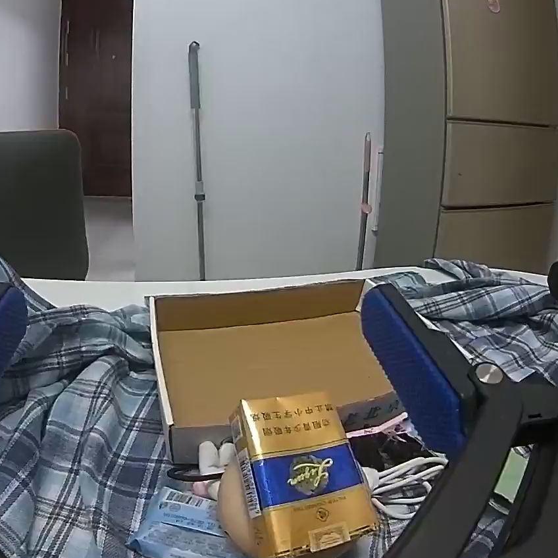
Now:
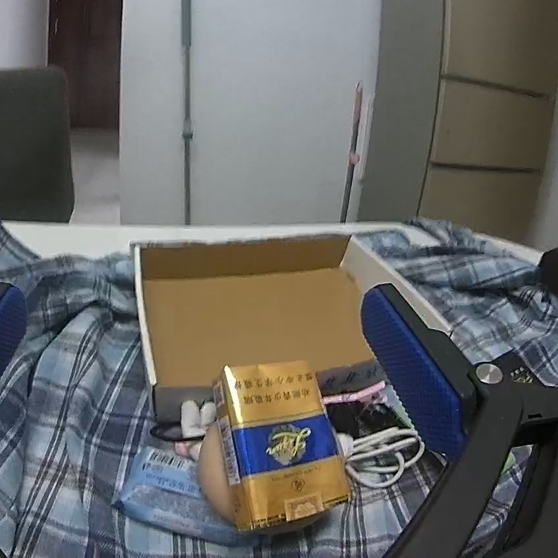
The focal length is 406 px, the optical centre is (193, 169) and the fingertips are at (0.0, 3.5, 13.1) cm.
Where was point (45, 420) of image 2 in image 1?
[59, 464]
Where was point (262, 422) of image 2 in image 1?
[282, 453]
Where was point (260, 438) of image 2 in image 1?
[280, 469]
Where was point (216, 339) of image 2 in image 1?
[233, 381]
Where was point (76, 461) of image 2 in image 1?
[90, 503]
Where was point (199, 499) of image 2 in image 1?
[218, 536]
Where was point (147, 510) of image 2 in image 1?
[163, 550]
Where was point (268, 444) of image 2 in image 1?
[289, 475]
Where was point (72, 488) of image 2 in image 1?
[85, 529]
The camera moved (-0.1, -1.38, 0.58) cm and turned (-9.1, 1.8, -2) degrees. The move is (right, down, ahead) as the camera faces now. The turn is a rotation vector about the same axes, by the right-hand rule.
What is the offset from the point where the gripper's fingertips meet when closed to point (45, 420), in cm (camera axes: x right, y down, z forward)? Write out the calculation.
Same point in image 1: (59, 464)
Lens distortion: too large to triangulate
Depth by eye ≈ 21.7 cm
Right of the camera ≈ -9.8 cm
Down from the camera ≈ 16.6 cm
Offset = (right, down, depth) - fingertips = (-9.8, 16.6, 21.7) - (0.0, 3.5, 13.1) = (-9.8, 13.1, 8.6) cm
Is that point where the fingertips would close? no
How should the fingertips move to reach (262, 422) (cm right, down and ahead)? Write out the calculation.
Same point in image 1: (282, 453)
Lens distortion: too large to triangulate
Depth by eye ≈ 16.0 cm
Right of the camera ≈ 3.2 cm
Down from the camera ≈ 11.8 cm
Offset = (right, down, depth) - fingertips = (3.2, 11.8, 16.0) - (0.0, 3.5, 13.1) = (3.2, 8.3, 2.9) cm
Is that point where the fingertips would close? no
